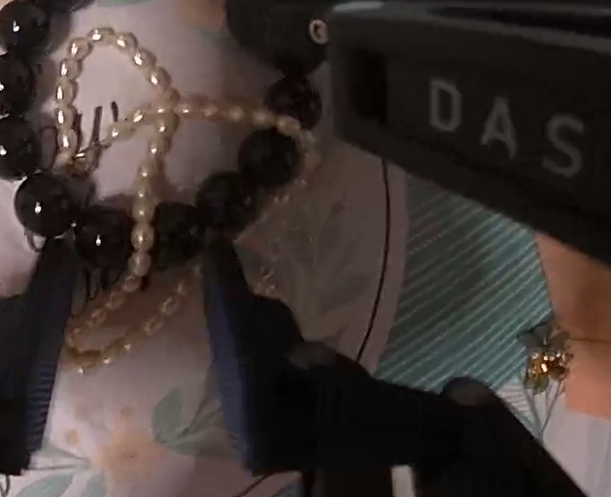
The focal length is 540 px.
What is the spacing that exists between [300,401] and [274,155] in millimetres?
71

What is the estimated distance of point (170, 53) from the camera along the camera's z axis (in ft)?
0.43

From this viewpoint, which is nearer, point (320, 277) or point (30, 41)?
point (30, 41)

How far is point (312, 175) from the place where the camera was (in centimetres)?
14.8

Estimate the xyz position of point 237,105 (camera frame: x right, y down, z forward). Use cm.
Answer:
(-1.8, -3.7, 13.7)

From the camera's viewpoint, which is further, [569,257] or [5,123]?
[569,257]

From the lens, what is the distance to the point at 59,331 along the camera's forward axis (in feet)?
0.31

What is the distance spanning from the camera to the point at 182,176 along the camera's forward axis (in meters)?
0.13

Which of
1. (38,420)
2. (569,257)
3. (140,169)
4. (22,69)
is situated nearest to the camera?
(38,420)

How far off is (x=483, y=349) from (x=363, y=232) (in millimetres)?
64

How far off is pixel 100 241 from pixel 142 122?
3.3 cm

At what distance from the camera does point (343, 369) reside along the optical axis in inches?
3.31

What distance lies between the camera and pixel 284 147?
0.14m

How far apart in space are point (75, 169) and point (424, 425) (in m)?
0.10

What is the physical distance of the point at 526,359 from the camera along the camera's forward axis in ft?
0.61

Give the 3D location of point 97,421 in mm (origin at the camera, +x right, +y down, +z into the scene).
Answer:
(-49, 47, 127)

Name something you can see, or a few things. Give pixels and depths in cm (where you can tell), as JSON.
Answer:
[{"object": "black clamp", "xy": [295, 21], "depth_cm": 10.7}, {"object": "pearl strand", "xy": [146, 118]}, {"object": "black bead bracelet", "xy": [32, 74]}]

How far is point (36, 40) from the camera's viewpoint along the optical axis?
0.360 ft
